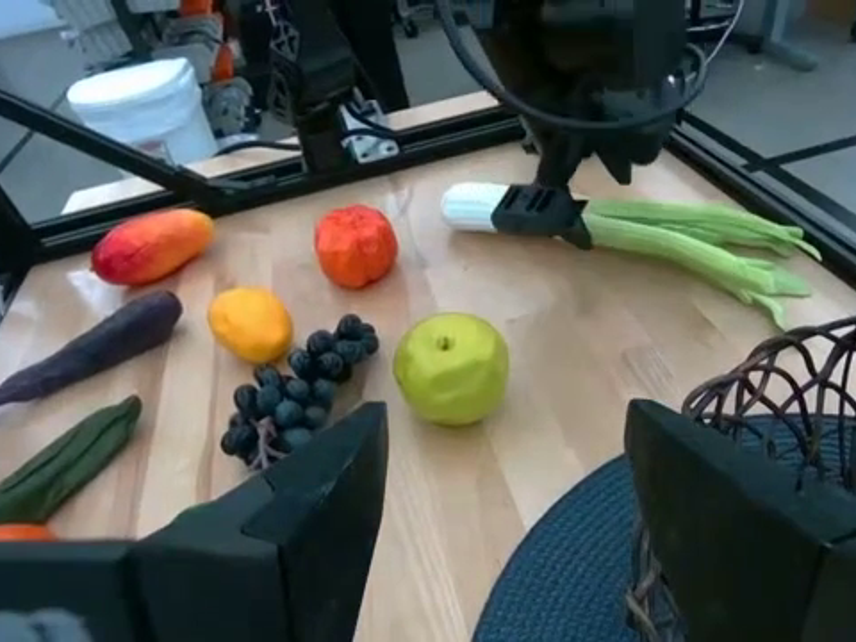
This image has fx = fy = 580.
Question: Which way, right or left, would the pepper at [29, 496] travel in the picture if someone kicked it straight at the apple?
Answer: right

Question: If you edit the photo so the apple and the pepper at [29, 496] trade places, would the pepper at [29, 496] then be on the left or right of the apple?
Answer: right

Question: With a gradient filter shading the lower part of the frame, which of the pepper at [29, 496] or the apple receives heavier shading?
Answer: the pepper

